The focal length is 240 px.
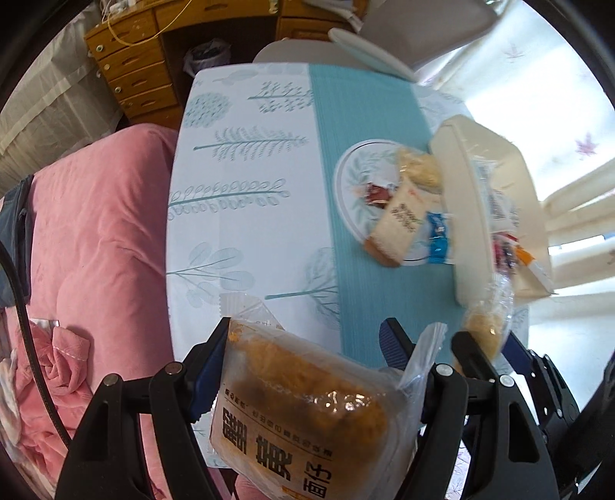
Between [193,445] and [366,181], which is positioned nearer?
[193,445]

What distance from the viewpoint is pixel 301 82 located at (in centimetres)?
33.6

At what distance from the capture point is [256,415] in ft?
0.24

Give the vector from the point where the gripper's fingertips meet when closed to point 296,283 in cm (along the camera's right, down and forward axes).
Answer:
(-1.1, -0.9, 14.7)

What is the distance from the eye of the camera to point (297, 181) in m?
0.30

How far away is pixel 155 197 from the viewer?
0.45m

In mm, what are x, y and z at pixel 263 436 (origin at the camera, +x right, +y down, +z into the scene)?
(-16, 66, 70)

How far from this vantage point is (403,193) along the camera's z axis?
294mm

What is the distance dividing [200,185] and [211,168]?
0.095 ft

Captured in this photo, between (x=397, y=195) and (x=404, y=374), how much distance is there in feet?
0.88

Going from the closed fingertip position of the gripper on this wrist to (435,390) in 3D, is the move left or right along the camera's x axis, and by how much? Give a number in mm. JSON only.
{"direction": "right", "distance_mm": 48}

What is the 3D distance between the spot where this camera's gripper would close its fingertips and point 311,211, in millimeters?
191

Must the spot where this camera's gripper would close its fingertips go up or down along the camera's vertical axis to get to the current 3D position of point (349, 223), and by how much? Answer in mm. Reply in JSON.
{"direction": "up", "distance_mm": 83}

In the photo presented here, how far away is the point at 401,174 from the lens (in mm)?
307

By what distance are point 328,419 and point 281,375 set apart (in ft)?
0.08

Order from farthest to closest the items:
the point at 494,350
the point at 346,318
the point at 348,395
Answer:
the point at 346,318 > the point at 494,350 > the point at 348,395

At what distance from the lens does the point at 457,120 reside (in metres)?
0.29

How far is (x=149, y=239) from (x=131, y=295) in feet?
0.42

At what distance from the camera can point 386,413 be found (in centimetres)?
6.0

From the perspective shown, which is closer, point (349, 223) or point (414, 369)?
point (414, 369)

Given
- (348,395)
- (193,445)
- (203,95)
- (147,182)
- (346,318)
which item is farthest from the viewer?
(147,182)

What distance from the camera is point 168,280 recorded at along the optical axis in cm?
25.4

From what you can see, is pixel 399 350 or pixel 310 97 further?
pixel 310 97

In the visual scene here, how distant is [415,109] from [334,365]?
0.50 meters

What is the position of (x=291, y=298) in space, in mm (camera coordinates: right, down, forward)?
(-17, 43, 273)

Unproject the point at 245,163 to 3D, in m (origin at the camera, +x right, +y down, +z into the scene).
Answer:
(-0.082, -0.131, 0.293)

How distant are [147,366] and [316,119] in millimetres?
540
